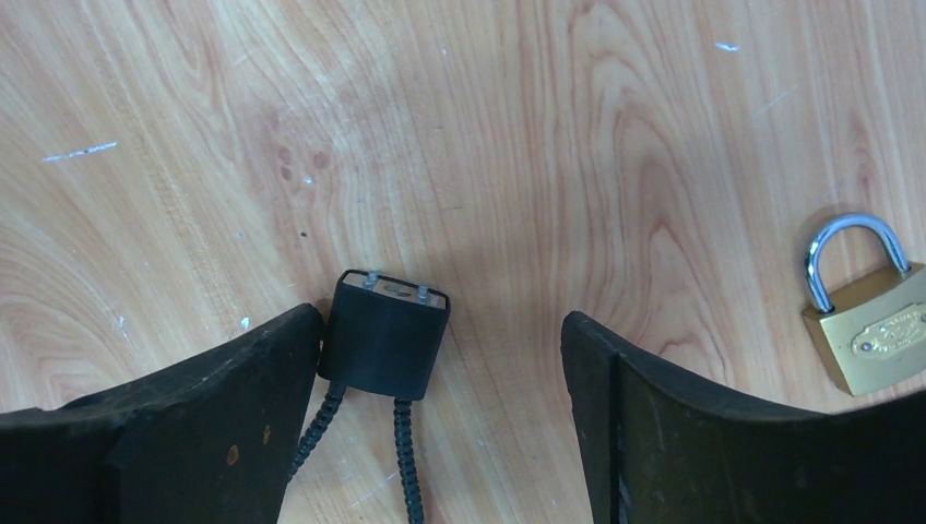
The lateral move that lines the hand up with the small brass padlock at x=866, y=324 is 13.5 cm to the right.
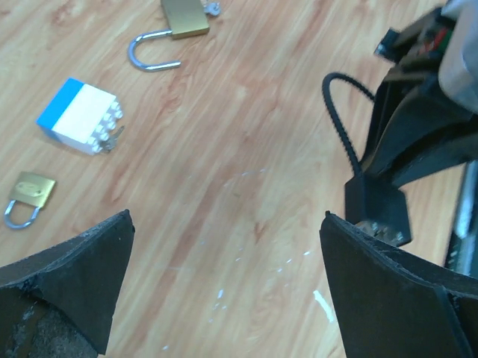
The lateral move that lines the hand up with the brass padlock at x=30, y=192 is 20.3 cm to the left.
